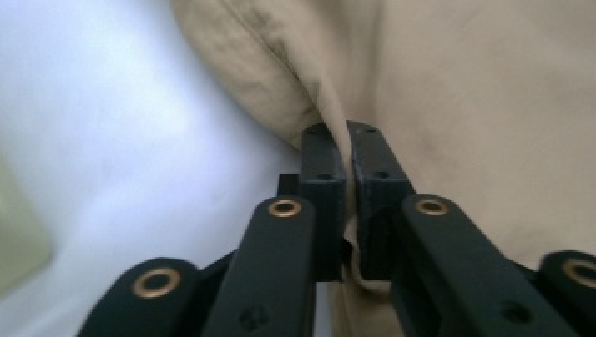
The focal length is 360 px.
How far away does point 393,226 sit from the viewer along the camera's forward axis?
8.4 centimetres

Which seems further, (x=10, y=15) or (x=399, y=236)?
(x=10, y=15)

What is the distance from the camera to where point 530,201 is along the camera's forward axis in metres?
0.11

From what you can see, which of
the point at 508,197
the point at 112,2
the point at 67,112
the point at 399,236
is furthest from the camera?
the point at 112,2

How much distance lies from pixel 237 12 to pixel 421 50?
0.06 meters

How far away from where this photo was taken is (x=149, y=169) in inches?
4.79

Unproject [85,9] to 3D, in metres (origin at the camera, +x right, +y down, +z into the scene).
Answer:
(-0.085, -0.064, 0.151)

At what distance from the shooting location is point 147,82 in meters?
0.14

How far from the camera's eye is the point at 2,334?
0.326 feet

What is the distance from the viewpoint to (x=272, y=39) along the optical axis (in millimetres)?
113

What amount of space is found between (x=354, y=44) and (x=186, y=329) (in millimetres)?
99

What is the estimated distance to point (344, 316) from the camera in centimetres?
9.5

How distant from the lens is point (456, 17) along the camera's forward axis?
131 millimetres

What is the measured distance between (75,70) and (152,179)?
0.06 meters

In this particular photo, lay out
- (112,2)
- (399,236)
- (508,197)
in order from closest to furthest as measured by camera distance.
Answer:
1. (399,236)
2. (508,197)
3. (112,2)

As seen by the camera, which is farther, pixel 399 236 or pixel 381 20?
pixel 381 20

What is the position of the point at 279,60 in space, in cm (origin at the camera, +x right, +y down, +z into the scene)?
(-0.6, -3.4, 11.6)

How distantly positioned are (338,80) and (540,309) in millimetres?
89

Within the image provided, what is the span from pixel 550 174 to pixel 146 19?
0.16m

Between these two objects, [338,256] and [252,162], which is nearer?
[338,256]

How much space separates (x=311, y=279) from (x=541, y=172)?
95 mm

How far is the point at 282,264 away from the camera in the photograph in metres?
0.06

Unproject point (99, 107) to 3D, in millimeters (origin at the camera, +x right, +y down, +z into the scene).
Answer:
(-69, -21, 131)
